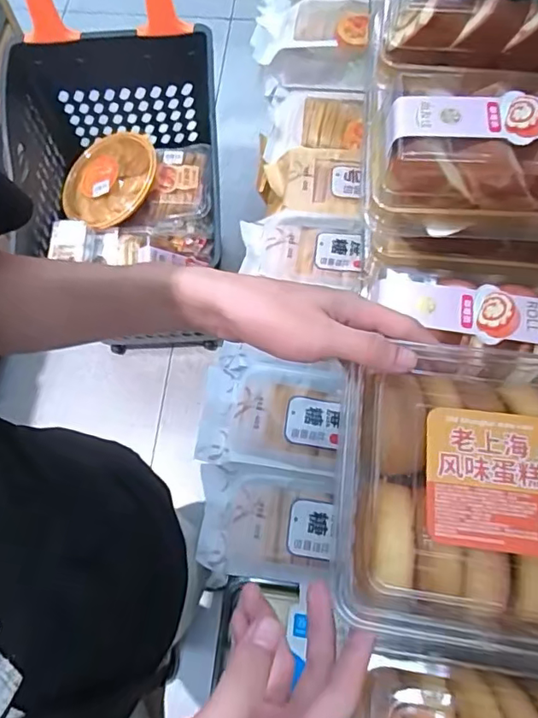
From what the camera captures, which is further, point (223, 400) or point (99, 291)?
point (223, 400)

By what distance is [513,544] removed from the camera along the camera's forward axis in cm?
28.2

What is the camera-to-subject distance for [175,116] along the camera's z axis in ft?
3.514

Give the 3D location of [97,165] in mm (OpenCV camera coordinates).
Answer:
(-352, -400, 1056)

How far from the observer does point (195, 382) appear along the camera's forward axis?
1.362 m

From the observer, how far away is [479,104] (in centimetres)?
36.3

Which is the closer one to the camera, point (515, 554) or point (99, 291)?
point (515, 554)

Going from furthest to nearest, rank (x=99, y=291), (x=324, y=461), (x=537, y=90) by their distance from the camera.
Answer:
(x=324, y=461)
(x=537, y=90)
(x=99, y=291)

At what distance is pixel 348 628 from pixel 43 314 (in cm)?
25.6

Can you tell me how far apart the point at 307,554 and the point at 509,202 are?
0.400m

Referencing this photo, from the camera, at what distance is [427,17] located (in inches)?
15.77

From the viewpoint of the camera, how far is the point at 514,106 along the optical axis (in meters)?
0.359

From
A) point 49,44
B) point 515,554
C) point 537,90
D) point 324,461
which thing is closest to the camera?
point 515,554

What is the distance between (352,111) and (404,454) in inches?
24.55

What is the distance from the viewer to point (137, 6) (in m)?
1.593

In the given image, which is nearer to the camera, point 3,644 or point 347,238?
point 3,644

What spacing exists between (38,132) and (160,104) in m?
0.250

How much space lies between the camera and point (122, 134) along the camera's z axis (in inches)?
43.00

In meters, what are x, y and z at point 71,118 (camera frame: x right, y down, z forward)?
(-0.416, -0.508, 1.070)

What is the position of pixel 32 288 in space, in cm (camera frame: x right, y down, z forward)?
(-15.6, -4.7, 34.3)

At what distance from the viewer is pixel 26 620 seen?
1.062 ft

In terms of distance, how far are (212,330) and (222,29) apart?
5.987 ft

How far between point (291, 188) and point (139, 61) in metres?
0.470
